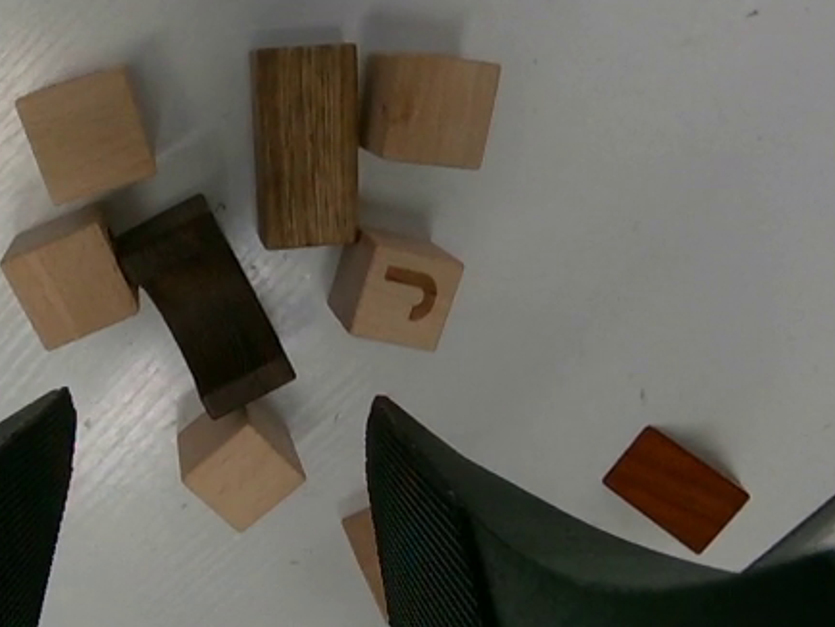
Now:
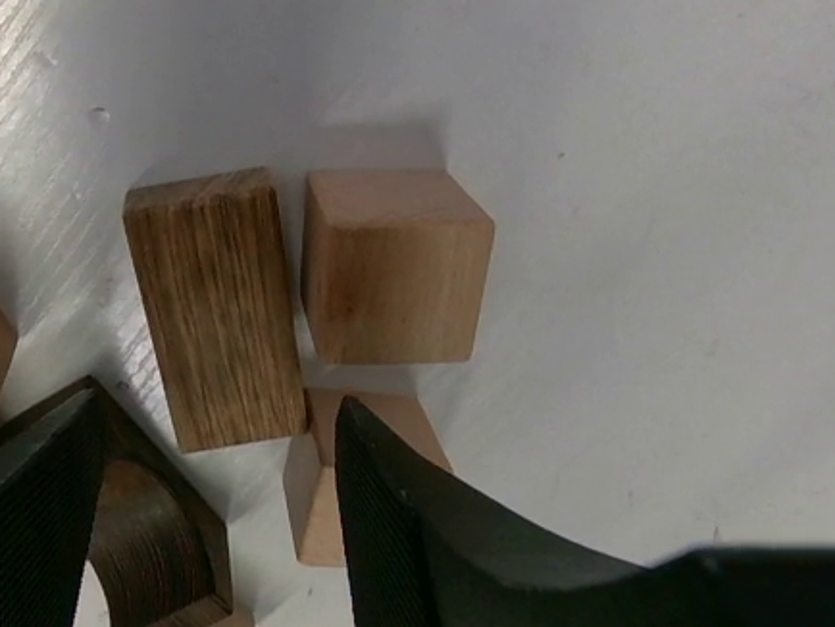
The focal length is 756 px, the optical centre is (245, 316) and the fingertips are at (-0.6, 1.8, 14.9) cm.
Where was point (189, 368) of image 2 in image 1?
[283, 174]
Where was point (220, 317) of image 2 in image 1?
[310, 136]
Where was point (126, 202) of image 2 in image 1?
[254, 48]
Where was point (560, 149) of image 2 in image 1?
[534, 56]
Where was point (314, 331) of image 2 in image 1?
[374, 146]
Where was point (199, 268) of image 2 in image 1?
[301, 95]
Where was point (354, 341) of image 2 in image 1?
[407, 142]
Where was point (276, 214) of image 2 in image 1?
[355, 63]
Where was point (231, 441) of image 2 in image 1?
[304, 242]
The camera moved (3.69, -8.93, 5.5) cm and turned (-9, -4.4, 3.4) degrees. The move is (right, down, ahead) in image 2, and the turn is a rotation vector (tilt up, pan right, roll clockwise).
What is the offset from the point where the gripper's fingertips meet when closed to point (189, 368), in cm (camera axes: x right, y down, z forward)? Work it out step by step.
In image 1: (283, 174)
Lens distortion: small
With the camera's turn undone = (283, 174) rotated by (9, 4.4, -3.4) degrees = (332, 41)
Disparity in y = 41 − 368 = -327 px
Pixels from centre = 41 − 316 = -275 px
Depth = (focal length × move down − pixels from centre × move ahead) ÷ disparity = (756 × (-8.93) − (-275) × 5.5) ÷ (-327) = (-6751.08 − (-1512.5)) ÷ (-327) = -5238.58 ÷ (-327) = 16.0 cm
Right of the camera = (x − centre x) × depth ÷ focal length = (189 − 245) × 16.0 ÷ 756 = -1.2 cm
Down from the camera = (y − centre y) × depth ÷ focal length = (368 − 316) × 16.0 ÷ 756 = 1.1 cm
Offset = (right, down, depth) − fingertips = (-1.2, 1.1, 16.0) − (-0.6, 1.8, 14.9) = (-0.6, -0.7, 1.1) cm
Between the fingers? maybe
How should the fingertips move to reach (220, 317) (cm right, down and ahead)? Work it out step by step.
In image 1: (310, 136)
Lens distortion: small
With the camera's turn undone = (310, 136) rotated by (9, 4.4, -3.4) degrees = (359, -4)
Disparity in y = -4 − 317 = -321 px
Pixels from centre = -4 − 316 = -320 px
Depth = (focal length × move down − pixels from centre × move ahead) ÷ disparity = (756 × (-8.93) − (-320) × 5.5) ÷ (-321) = (-6751.08 − (-1760)) ÷ (-321) = -4991.08 ÷ (-321) = 15.5 cm
Right of the camera = (x − centre x) × depth ÷ focal length = (220 − 245) × 15.5 ÷ 756 = -0.5 cm
Down from the camera = (y − centre y) × depth ÷ focal length = (317 − 316) × 15.5 ÷ 756 = 0.0 cm
Offset = (right, down, depth) − fingertips = (-0.5, 0.0, 15.5) − (-0.6, 1.8, 14.9) = (0.1, -1.8, 0.6) cm
Between the fingers? no
